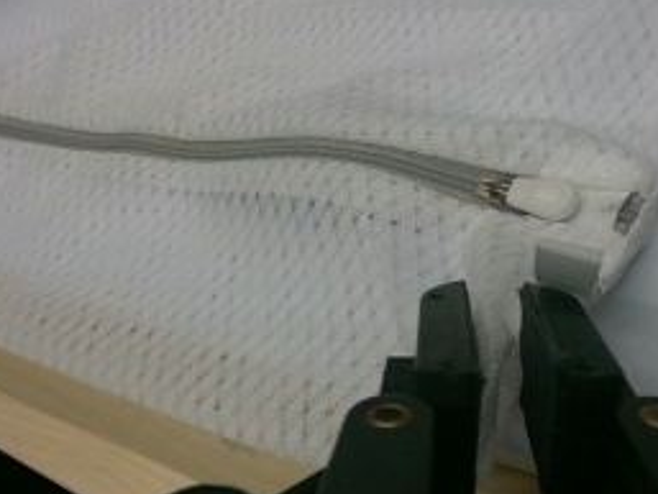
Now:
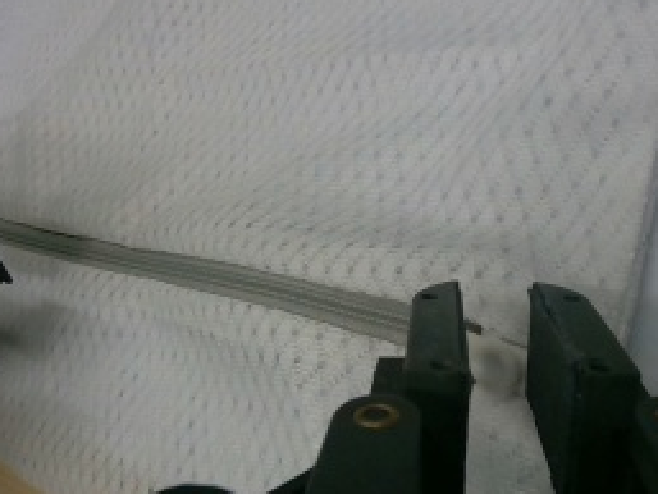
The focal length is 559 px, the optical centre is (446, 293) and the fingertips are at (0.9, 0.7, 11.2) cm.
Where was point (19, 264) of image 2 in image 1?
[39, 158]
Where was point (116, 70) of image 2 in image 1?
[183, 9]
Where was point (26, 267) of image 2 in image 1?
[49, 160]
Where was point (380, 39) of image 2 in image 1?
[448, 0]
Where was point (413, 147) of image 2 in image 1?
[476, 73]
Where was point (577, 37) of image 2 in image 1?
[622, 0]
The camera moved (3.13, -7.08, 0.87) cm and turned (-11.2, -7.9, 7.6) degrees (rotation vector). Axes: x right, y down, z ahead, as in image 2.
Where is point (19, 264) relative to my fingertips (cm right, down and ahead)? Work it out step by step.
Match in image 1: (39, 158)
Lens distortion: small
With the camera's turn undone = (39, 158) rotated by (11.2, 7.9, -7.6) degrees = (108, 103)
Parallax in y = 103 − 264 = -161 px
Pixels from centre = 103 − 293 = -190 px
Depth = (focal length × move down − pixels from centre × move ahead) ÷ parallax = (559 × (-7.08) − (-190) × 0.87) ÷ (-161) = (-3957.72 − (-165.3)) ÷ (-161) = -3792.42 ÷ (-161) = 23.6 cm
Right of the camera ≈ -18.3 cm
Down from the camera ≈ -1.2 cm
From the fingertips = (right, down, depth) − fingertips = (-18.3, -1.2, 23.6) − (0.9, 0.7, 11.2) = (-19.2, -1.9, 12.4) cm
Would closing now pinch that exact spot? no
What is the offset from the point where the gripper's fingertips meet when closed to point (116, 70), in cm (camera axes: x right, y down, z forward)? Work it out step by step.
Match in image 1: (183, 9)
Lens distortion: small
With the camera's turn undone = (183, 9) rotated by (11.2, 7.9, -7.6) degrees = (203, -85)
Parallax in y = -85 − 70 = -155 px
Pixels from centre = -85 − 293 = -378 px
Depth = (focal length × move down − pixels from centre × move ahead) ÷ parallax = (559 × (-7.08) − (-378) × 0.87) ÷ (-155) = (-3957.72 − (-328.86)) ÷ (-155) = -3628.86 ÷ (-155) = 23.4 cm
Right of the camera ≈ -14.0 cm
Down from the camera ≈ -9.5 cm
From the fingertips = (right, down, depth) − fingertips = (-14.0, -9.5, 23.4) − (0.9, 0.7, 11.2) = (-14.9, -10.2, 12.2) cm
Would closing now pinch that exact spot? no
